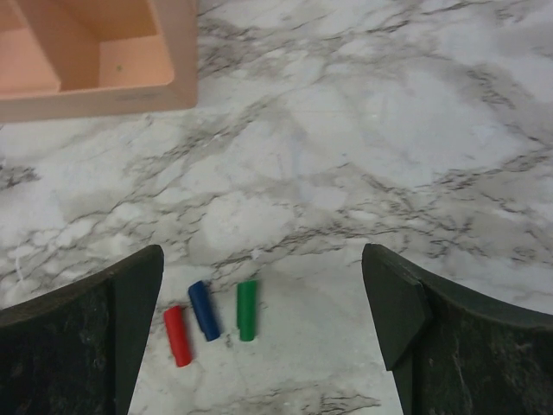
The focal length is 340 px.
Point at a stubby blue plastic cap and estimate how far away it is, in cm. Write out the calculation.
Location: (199, 293)
Edges: (195, 283), (212, 340)
Size in pixels = sqrt((212 - 195)^2 + (340 - 283)^2) = 59 px
True size ≈ 4.1 cm
Distance = focal length * true size / size in pixels = 340 * 4.1 / 59 = 23.6 cm
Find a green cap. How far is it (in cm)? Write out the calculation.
Location: (246, 296)
Edges: (247, 281), (247, 341)
Size in pixels = 341 - 281 = 60 px
True size ≈ 4.1 cm
Distance = focal length * true size / size in pixels = 340 * 4.1 / 60 = 23.2 cm
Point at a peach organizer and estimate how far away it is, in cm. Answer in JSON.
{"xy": [79, 58], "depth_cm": 24.8}
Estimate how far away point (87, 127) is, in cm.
27.0
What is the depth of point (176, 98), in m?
0.242
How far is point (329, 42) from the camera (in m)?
0.250
